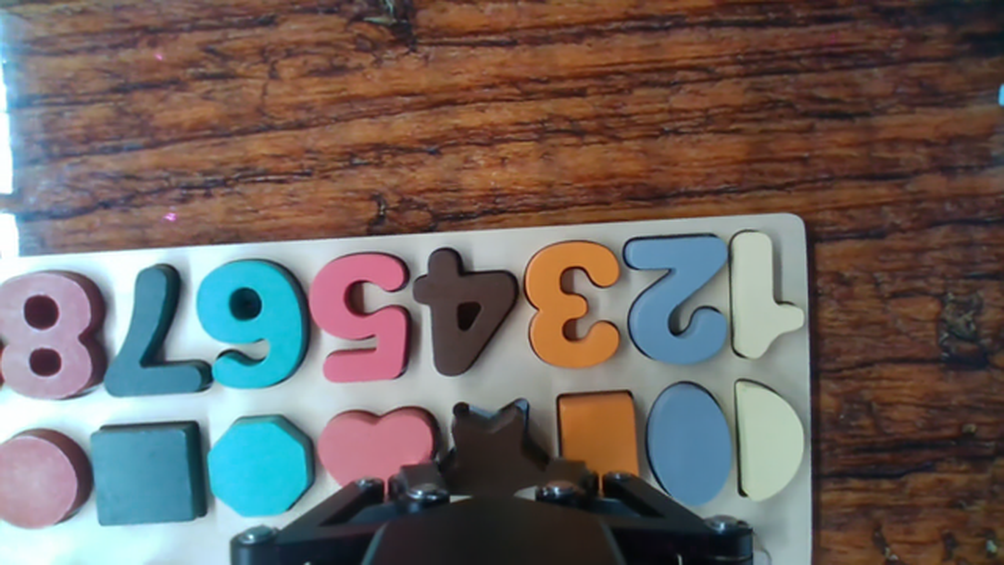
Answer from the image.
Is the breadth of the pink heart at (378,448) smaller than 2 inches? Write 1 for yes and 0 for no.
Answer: 1
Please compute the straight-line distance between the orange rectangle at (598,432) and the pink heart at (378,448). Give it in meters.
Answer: about 0.077 meters
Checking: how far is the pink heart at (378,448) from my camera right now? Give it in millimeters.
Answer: about 249 millimeters
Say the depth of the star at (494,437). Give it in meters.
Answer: about 0.219 meters
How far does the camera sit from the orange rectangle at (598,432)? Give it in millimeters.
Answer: about 248 millimeters
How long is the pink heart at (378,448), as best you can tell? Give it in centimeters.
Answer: about 4.2 centimeters
